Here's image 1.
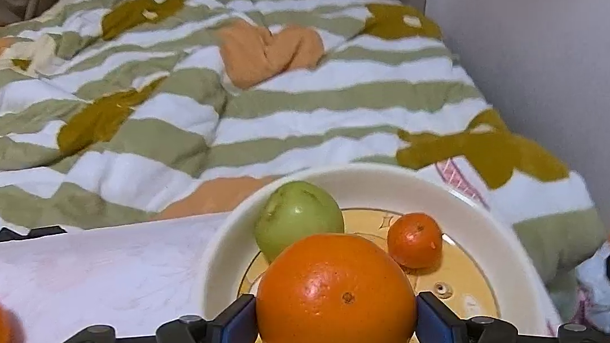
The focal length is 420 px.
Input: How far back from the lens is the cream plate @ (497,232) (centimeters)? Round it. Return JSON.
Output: {"result_cm": 26}
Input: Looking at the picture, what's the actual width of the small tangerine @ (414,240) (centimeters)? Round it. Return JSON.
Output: {"result_cm": 4}
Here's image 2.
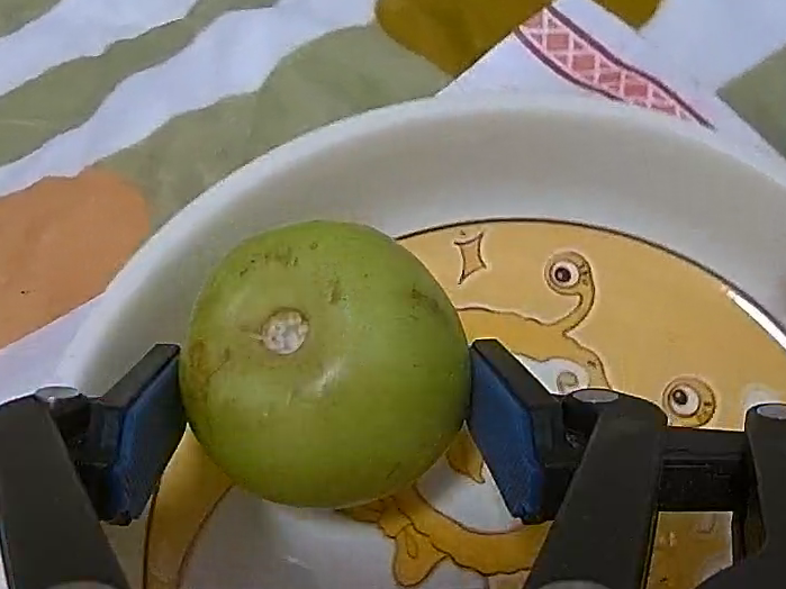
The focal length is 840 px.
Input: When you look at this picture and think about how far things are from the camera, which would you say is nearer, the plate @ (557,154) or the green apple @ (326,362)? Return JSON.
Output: {"result": "green apple"}
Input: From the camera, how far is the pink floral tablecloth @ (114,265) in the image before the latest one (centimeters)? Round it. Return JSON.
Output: {"result_cm": 26}
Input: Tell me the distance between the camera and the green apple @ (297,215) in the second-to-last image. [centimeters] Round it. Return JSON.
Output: {"result_cm": 24}
